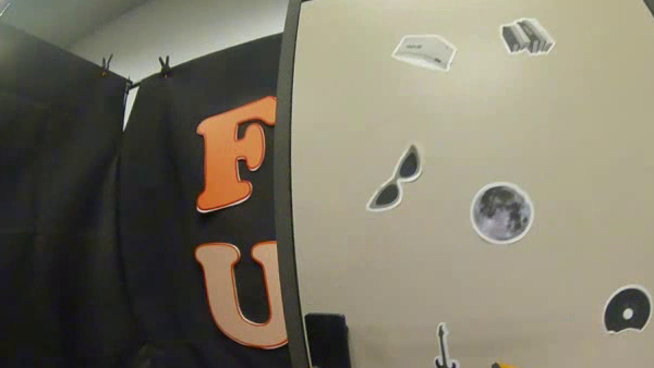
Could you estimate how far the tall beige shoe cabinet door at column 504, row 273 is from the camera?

About 21.8 cm from the camera.

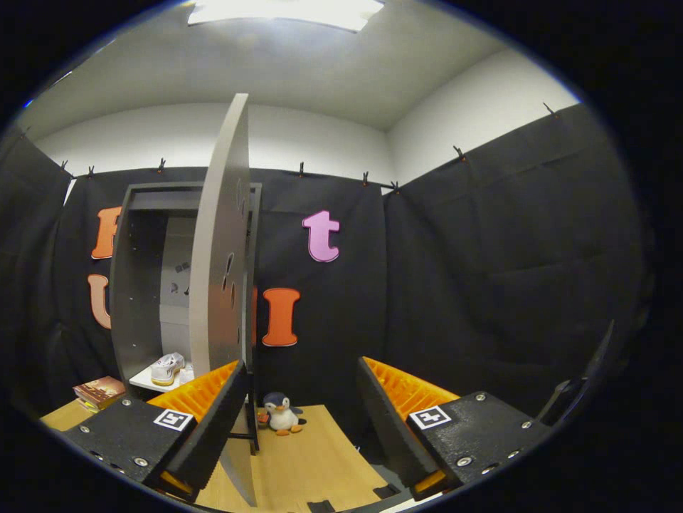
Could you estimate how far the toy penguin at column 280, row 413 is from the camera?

About 61.6 cm from the camera.

